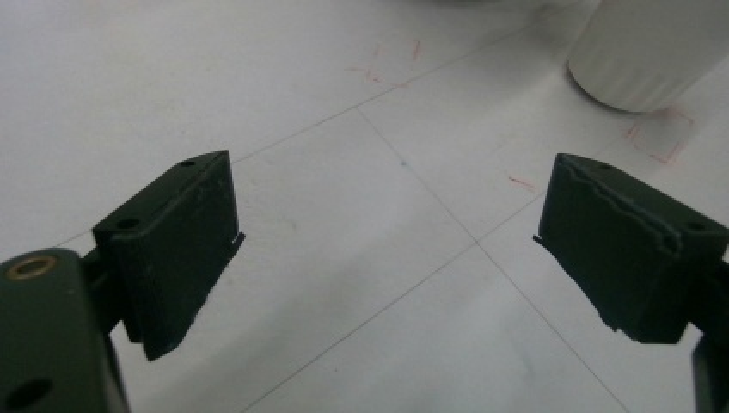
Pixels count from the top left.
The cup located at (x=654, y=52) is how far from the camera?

approximately 17.4 centimeters

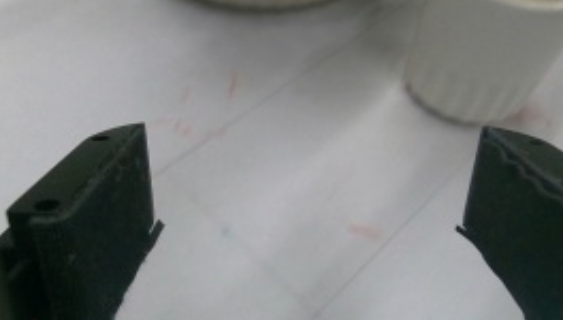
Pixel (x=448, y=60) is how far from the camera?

approximately 20.7 centimeters

